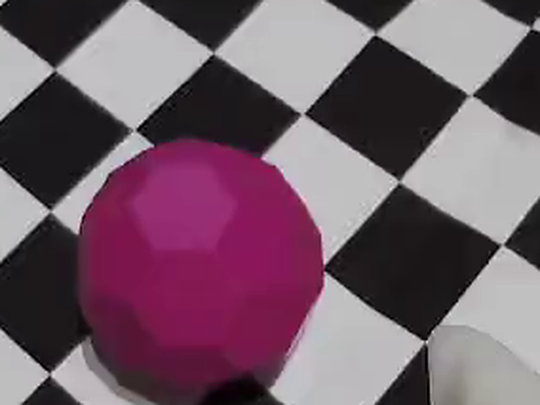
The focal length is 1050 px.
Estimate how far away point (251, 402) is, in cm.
14.9
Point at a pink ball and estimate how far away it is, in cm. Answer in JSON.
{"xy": [198, 240], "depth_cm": 12.5}
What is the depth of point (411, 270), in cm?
15.9
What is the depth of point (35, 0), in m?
0.18
